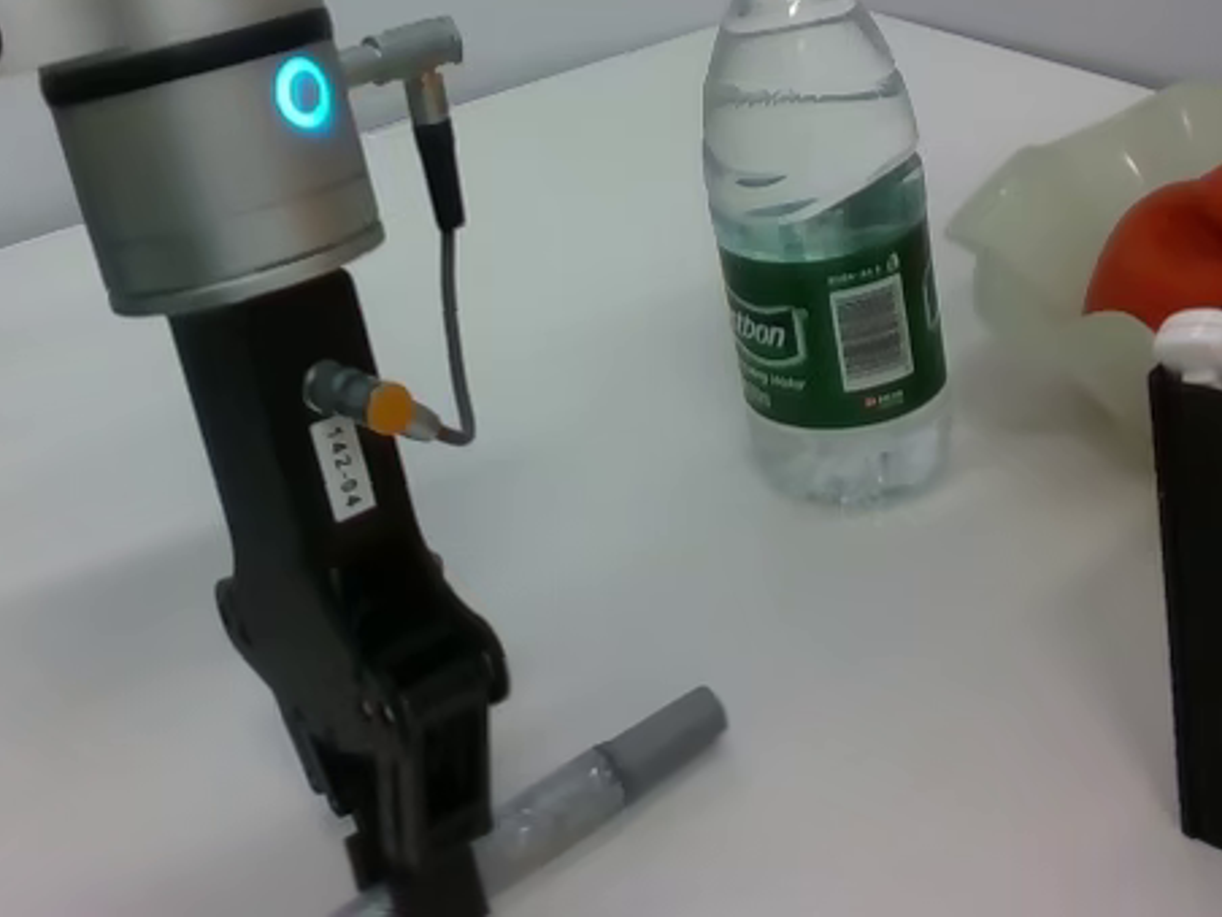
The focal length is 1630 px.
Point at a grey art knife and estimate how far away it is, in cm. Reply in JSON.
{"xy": [606, 769], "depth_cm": 38.2}
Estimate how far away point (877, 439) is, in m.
0.470
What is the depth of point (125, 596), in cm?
53.1
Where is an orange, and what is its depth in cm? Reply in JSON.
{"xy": [1182, 244], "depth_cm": 47.9}
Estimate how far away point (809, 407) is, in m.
0.470
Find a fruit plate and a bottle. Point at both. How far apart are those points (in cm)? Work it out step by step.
Fruit plate: pixel (1039, 228), depth ≈ 53.3 cm
Bottle: pixel (820, 204), depth ≈ 44.5 cm
Offset across the image ≈ 8.9 cm
Depth offset = 53.3 − 44.5 = 8.8 cm
Straight-line distance = √(offset across the image² + depth offset²) = √(8.9² + 8.8²) = 12.5 cm
